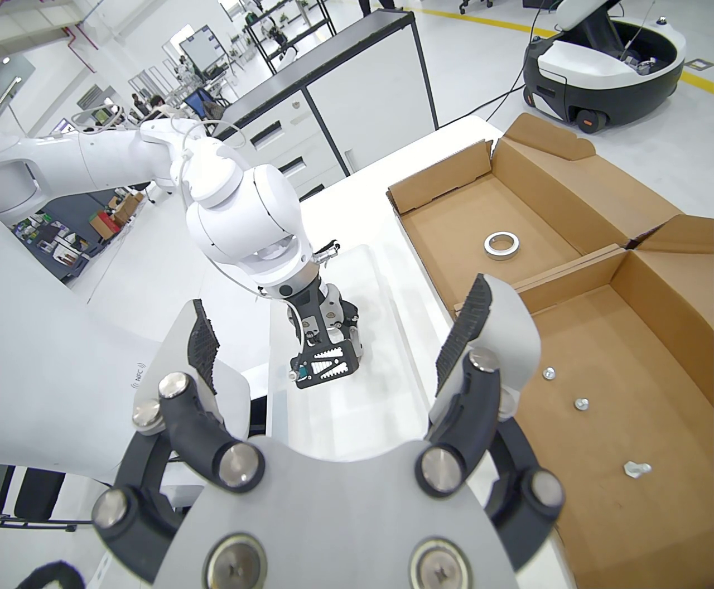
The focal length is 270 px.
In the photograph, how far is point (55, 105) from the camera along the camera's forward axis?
412.6 cm

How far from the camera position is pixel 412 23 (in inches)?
28.46

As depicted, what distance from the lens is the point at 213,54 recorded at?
4.07 meters

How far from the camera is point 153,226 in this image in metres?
3.60

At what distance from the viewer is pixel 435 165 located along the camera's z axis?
1.715 feet

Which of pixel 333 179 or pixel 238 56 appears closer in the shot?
pixel 333 179

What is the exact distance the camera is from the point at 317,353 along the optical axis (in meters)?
0.28

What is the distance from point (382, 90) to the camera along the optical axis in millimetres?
857

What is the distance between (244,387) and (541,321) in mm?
534

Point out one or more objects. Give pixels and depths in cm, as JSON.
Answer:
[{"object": "white cover", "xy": [83, 346], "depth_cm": 33.5}]

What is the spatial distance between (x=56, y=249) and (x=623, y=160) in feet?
18.55

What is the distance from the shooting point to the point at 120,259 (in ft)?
11.32

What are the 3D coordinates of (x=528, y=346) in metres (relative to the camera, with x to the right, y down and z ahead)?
(0.055, 0.018, 0.076)

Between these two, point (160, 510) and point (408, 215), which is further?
point (408, 215)

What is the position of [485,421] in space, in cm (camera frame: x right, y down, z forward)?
(3.5, 3.3, 6.3)

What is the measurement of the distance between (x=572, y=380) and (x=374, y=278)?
331mm

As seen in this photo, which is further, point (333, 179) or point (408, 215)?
point (333, 179)

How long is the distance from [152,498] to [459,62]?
342.1cm
